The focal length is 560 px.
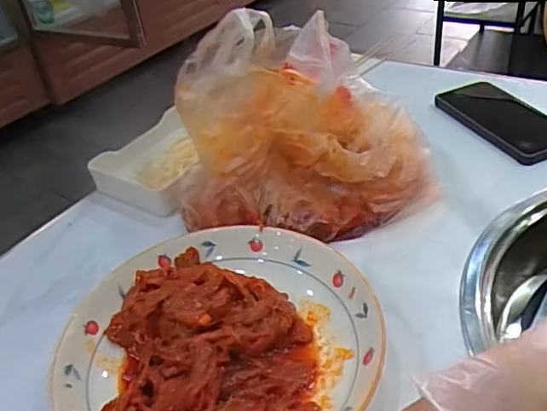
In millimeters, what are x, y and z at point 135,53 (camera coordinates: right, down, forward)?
(-470, -519, 1908)

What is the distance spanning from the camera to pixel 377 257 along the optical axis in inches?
19.11

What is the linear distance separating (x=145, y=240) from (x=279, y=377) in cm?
22.6

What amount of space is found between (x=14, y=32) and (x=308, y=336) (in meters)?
1.455

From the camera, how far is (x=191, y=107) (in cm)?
44.7

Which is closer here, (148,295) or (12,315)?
(148,295)

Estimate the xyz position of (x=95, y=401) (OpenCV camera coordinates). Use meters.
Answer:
(-0.121, 0.133, 0.381)

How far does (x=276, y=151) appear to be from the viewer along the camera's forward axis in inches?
20.36

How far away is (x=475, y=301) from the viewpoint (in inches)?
17.59

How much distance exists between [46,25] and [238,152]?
1359 millimetres

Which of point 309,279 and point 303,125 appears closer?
point 309,279

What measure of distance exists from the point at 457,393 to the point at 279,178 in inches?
10.84

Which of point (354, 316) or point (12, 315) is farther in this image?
point (12, 315)

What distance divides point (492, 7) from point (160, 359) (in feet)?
5.452

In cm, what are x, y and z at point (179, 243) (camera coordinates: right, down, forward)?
(-7.8, 3.1, 46.3)

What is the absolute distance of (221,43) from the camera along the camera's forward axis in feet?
1.440

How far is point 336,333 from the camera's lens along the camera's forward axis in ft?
1.350

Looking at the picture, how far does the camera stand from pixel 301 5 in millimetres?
2367

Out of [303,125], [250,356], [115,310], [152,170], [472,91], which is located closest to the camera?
[250,356]

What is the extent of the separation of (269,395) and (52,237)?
11.33 inches

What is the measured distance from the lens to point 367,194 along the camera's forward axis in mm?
523

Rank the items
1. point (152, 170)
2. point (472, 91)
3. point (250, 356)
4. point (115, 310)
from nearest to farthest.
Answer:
point (250, 356), point (115, 310), point (152, 170), point (472, 91)

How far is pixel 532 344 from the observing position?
28.4cm
